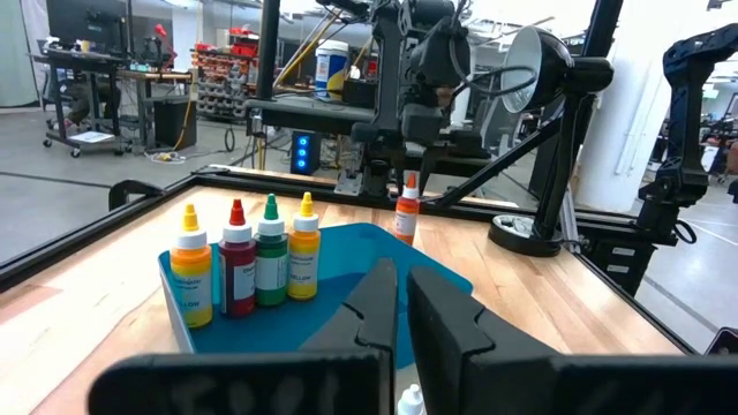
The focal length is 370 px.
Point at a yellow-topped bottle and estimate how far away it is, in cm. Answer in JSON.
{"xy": [306, 234], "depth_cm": 41.4}
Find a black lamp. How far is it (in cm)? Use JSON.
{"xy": [574, 76], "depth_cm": 59.1}
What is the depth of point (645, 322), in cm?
50.8
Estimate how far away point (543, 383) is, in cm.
4.0
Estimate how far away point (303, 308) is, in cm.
42.4
